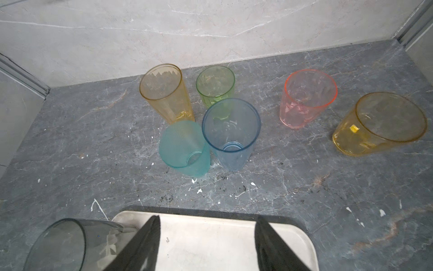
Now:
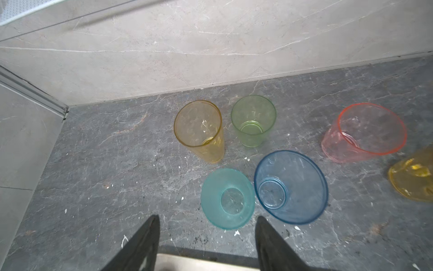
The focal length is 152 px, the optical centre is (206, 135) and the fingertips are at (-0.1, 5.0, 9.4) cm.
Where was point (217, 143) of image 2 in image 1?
[178, 101]
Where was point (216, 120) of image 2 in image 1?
[176, 78]
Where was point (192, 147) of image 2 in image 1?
[153, 100]
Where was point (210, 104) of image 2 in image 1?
[173, 67]
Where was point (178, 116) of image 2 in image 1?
[144, 77]
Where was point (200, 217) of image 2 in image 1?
[167, 179]
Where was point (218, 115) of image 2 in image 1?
[179, 75]
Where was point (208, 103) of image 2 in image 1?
[171, 66]
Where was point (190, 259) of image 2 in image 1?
[154, 213]
